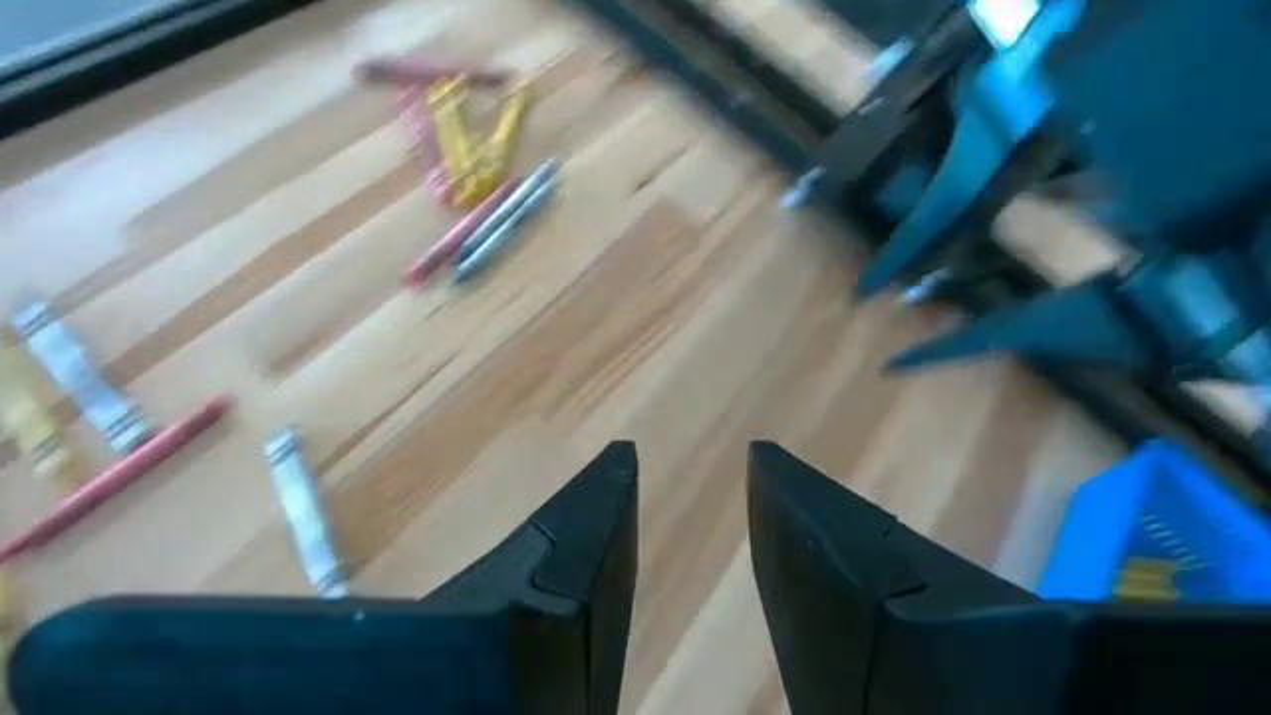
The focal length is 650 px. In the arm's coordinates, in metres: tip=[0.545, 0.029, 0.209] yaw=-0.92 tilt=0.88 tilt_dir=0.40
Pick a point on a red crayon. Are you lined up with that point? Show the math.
Red crayon: pixel (120, 477)
Going straight down, the gripper lands at: (529, 622)
Error right in the picture ≈ -0.174 m
Error up in the picture ≈ 0.049 m
Picture right, in the arm's axes = (cos(yaw), sin(yaw)) = (cos(-0.92), sin(-0.92)) = (0.606, -0.796)
Picture up, in the arm's axes = (-sin(yaw), cos(yaw)) = (0.796, 0.606)
Move = error right × picture right + error up × picture up = -0.174 × (0.606, -0.796) + 0.049 × (0.796, 0.606) = (-0.066, 0.168) m
Target = tip + move = (0.545, 0.029) + (-0.066, 0.168) = (0.479, 0.197) m
Distance to move = √((-0.066)² + 0.168²) = 0.180 m
Lined up (within 0.02 m)? 0.180 ≥ 0.02, so no
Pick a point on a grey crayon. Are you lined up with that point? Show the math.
Grey crayon: pixel (300, 511)
Going straight down, the gripper lands at: (529, 622)
Error right in the picture ≈ -0.103 m
Error up in the picture ≈ 0.041 m
Picture right, in the arm's axes = (cos(yaw), sin(yaw)) = (cos(-0.92), sin(-0.92)) = (0.606, -0.796)
Picture up, in the arm's axes = (-sin(yaw), cos(yaw)) = (0.796, 0.606)
Move = error right × picture right + error up × picture up = -0.103 × (0.606, -0.796) + 0.041 × (0.796, 0.606) = (-0.030, 0.107) m
Target = tip + move = (0.545, 0.029) + (-0.030, 0.107) = (0.515, 0.136) m
Distance to move = √((-0.030)² + 0.107²) = 0.111 m
Lined up (within 0.02 m)? 0.111 ≥ 0.02, so no
